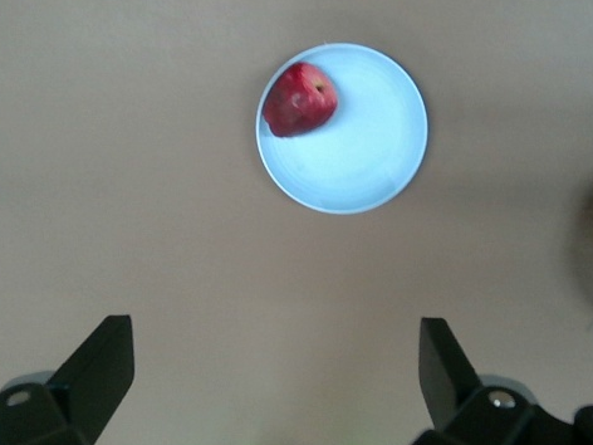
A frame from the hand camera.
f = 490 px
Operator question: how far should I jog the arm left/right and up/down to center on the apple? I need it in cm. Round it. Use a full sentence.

The sideways and vertical offset from the gripper's axis to the apple is 0 cm right and 10 cm up.

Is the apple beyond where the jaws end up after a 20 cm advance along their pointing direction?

yes

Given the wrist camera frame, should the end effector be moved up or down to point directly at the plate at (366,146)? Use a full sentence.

To line up on the plate, the camera view shows the gripper should go up.

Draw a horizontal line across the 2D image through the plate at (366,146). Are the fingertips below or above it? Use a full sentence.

In the 2D image, the fingertips are below the plate at (366,146).

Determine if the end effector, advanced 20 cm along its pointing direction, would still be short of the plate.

yes

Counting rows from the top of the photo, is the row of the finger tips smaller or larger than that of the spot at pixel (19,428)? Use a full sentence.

The row number is smaller for the finger tips.

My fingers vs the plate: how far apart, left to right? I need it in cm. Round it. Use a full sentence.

The TCP must translate sideways to align with the plate, by 8 cm right.

